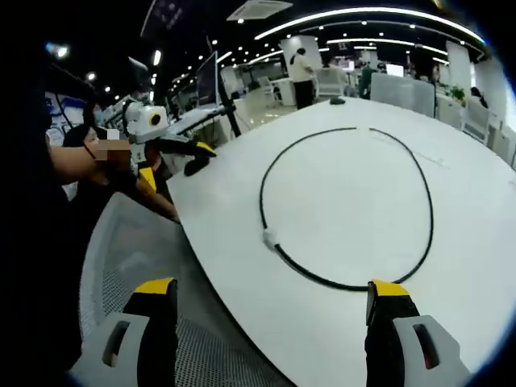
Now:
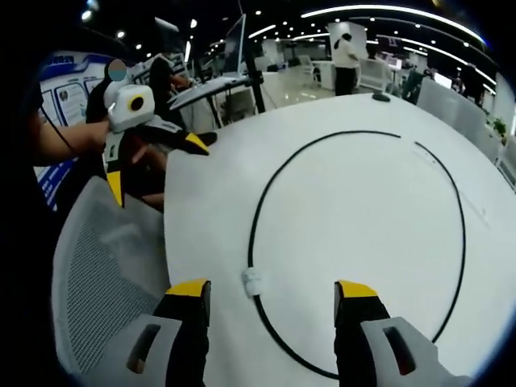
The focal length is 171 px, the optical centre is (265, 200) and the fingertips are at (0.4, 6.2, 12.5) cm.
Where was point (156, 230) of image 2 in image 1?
[176, 240]
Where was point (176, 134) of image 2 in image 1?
[188, 143]
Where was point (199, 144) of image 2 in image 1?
[209, 149]
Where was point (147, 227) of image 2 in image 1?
[166, 238]
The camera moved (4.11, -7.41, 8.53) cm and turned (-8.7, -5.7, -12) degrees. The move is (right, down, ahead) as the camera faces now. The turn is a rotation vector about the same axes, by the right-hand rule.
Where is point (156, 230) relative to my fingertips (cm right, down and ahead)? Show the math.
Same point in image 1: (176, 240)
Lens distortion: too large to triangulate
Depth by eye ≈ 27.9 cm
Right of the camera ≈ -21.1 cm
Down from the camera ≈ 5.9 cm
Offset = (right, down, depth) - fingertips = (-21.1, 5.9, 27.9) - (0.4, 6.2, 12.5) = (-21.5, -0.3, 15.4) cm
Between the fingers? no
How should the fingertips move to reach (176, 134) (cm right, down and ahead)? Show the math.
Same point in image 1: (188, 143)
Lens distortion: too large to triangulate
Depth by eye ≈ 23.5 cm
Right of the camera ≈ -14.3 cm
Down from the camera ≈ -10.7 cm
Offset = (right, down, depth) - fingertips = (-14.3, -10.7, 23.5) - (0.4, 6.2, 12.5) = (-14.7, -16.9, 11.0) cm
Between the fingers? no
